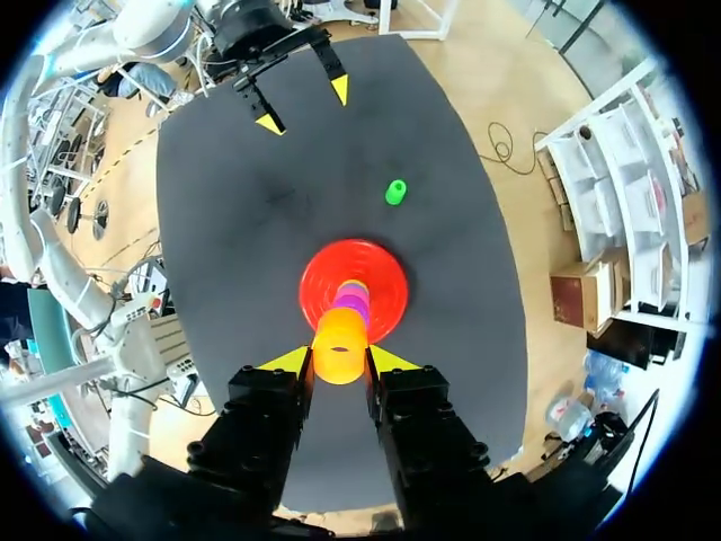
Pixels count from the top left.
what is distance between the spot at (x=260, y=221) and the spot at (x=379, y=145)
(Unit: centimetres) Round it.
24
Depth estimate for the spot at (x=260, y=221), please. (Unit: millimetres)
392
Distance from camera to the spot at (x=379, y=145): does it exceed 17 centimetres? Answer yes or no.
Yes.
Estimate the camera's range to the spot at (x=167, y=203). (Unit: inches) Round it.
16
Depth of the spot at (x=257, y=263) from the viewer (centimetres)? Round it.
39
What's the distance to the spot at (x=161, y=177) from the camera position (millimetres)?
408
